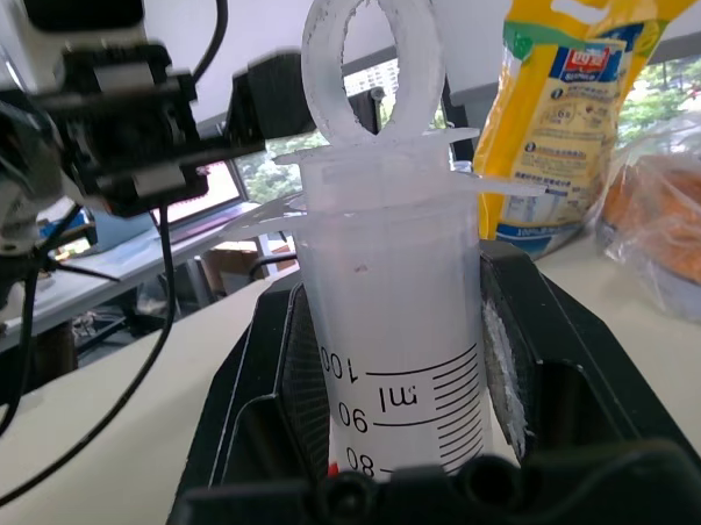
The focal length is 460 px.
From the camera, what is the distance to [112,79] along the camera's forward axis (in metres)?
0.144

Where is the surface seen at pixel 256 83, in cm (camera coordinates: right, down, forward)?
(-3.5, -6.6, 16.8)

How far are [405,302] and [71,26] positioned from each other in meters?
0.141

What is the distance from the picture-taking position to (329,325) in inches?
3.25

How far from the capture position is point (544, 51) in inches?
15.29

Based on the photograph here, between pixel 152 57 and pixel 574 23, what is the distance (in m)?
0.366

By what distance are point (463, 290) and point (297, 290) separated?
0.102 ft

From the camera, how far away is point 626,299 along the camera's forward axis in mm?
395

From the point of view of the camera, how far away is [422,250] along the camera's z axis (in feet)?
0.244

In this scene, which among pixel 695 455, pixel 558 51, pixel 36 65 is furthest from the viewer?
pixel 558 51

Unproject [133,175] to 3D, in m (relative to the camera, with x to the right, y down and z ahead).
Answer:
(-0.073, -0.029, 0.153)

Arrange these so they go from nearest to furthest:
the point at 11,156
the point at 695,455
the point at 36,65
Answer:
the point at 695,455, the point at 36,65, the point at 11,156

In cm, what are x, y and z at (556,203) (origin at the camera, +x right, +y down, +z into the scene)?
(21.1, -6.0, 47.0)

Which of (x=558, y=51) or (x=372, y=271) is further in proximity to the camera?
(x=558, y=51)

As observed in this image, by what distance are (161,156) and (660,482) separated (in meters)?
0.157

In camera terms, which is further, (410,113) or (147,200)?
(147,200)

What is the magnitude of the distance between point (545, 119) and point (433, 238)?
406mm

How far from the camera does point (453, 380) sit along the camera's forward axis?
0.082 meters

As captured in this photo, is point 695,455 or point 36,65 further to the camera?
point 36,65

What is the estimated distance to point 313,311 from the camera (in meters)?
0.085

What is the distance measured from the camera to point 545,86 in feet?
1.294

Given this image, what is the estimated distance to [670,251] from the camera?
14.02 inches

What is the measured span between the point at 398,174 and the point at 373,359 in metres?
0.032
